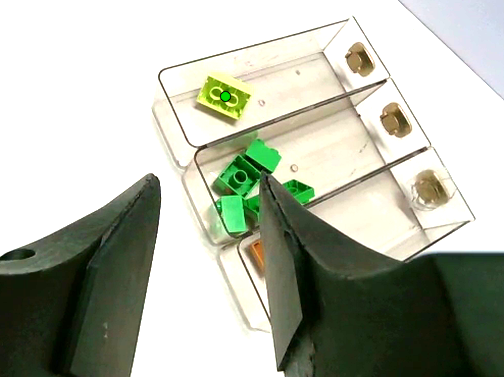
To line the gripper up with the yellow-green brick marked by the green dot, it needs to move 5 millimeters to the right.
